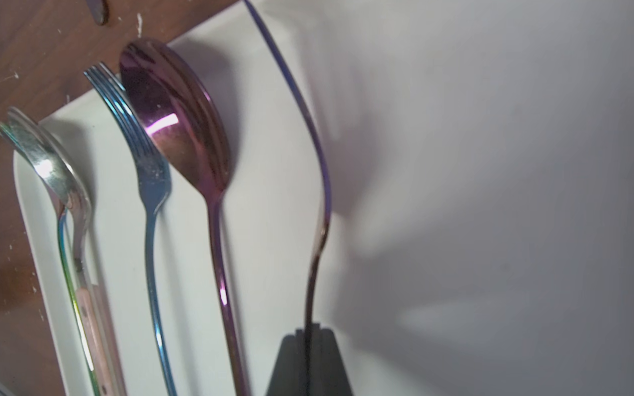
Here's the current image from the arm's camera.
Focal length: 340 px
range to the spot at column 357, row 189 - 0.096 m
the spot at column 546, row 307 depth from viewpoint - 0.081 m
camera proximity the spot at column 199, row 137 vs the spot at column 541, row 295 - the spot at column 541, row 295
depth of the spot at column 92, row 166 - 0.169 m
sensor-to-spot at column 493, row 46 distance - 0.072 m
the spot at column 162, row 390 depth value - 0.179 m
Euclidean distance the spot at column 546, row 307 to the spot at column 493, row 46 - 0.054 m
